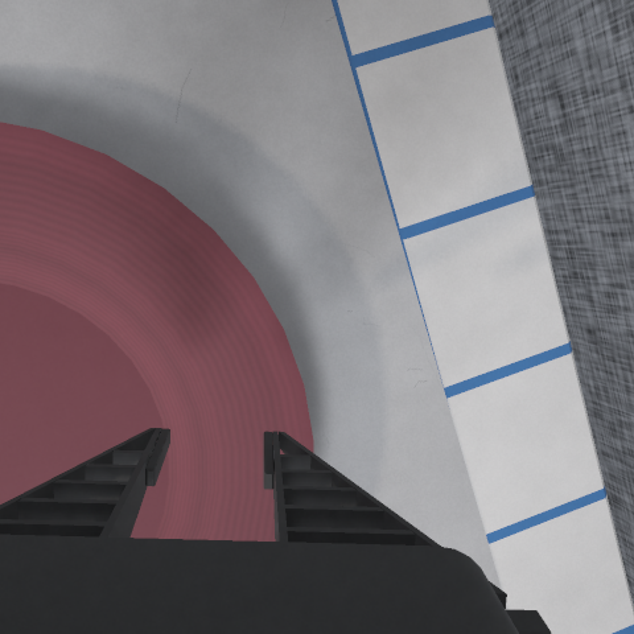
The fingertips would draw even with the spot at <3, 245> after a forward move of 0.027m.
Ignoring sideways offset, the spot at <262, 530> is ahead of the fingertips along the gripper's pointing direction by 0.027m.
The remaining forward travel before the fingers are even with the spot at <202, 291> is 0.031m.
In the wrist camera view, aligning the jaws with the spot at <3, 245> takes a move of 0.065m left and 0.050m up.
The vertical component of the spot at <262, 530>'s offset from the gripper axis, in the wrist image, is 0.043m down.
To center on the spot at <262, 530>, the arm must translate right.
